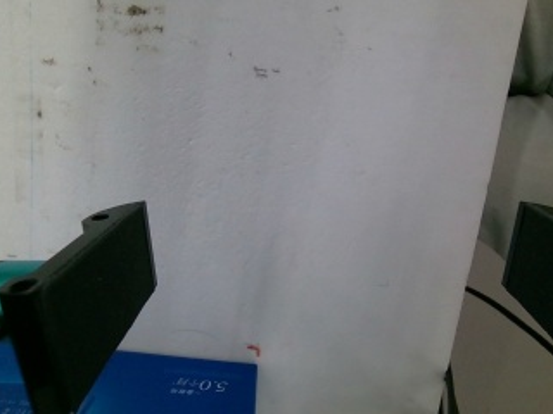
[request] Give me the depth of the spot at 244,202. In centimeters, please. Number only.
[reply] 24.5
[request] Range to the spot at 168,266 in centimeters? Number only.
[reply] 25.1
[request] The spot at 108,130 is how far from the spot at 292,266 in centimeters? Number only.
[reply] 14.6
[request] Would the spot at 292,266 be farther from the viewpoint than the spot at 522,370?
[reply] No.
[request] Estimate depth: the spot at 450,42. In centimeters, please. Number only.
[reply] 23.0
